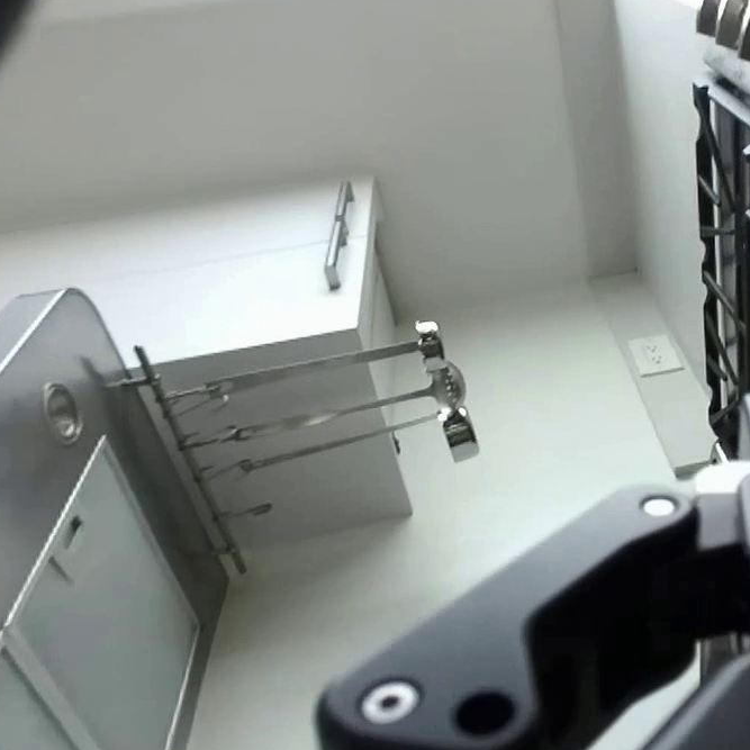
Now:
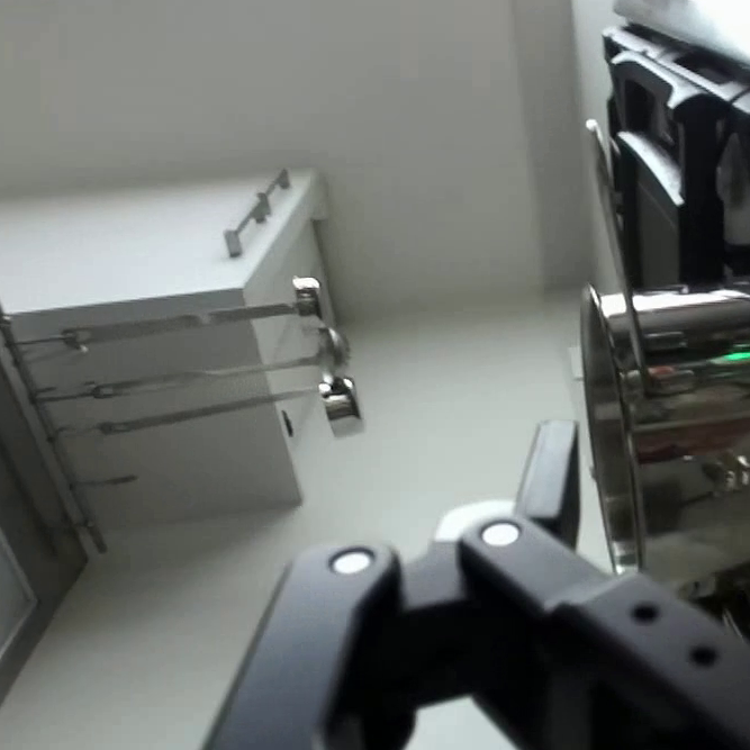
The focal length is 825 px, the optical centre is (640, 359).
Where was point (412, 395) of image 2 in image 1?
[486, 395]
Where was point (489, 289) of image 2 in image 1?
[537, 279]
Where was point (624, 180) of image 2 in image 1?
[749, 254]
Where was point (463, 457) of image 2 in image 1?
[549, 457]
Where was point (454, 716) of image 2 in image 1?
hidden
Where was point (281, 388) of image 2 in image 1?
[401, 419]
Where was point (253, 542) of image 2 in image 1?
[375, 553]
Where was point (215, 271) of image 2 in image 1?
[324, 309]
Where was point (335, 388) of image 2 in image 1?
[453, 417]
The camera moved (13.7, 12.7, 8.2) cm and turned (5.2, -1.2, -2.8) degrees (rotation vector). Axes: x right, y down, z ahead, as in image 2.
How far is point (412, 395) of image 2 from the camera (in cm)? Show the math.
Same point in image 1: (486, 395)
Lens distortion: small
Without the rotation = (486, 395) rotated by (-5.2, 1.2, 2.8) degrees = (499, 463)
Shift in x = 499 - 412 = 87 px
Pixels from centre = 499 - 640 = -141 px
Depth = (focal length × move right - pixels from centre × move ahead) / shift = (825 × 13.7 - (-141) × 8.2) / 87 = (11302.5 - (-1156.2)) / 87 = 12458.7 / 87 = 143.2 cm
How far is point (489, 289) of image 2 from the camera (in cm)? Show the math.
Same point in image 1: (537, 279)
Lens distortion: small
Without the rotation = (537, 279) rotated by (-5.2, 1.2, 2.8) degrees = (557, 350)
Shift in x = 557 - 489 = 68 px
Pixels from centre = 557 - 640 = -83 px
Depth = (focal length × move right - pixels from centre × move ahead) / shift = (825 × 13.7 - (-83) × 8.2) / 68 = (11302.5 - (-680.6)) / 68 = 11983.1 / 68 = 176.2 cm
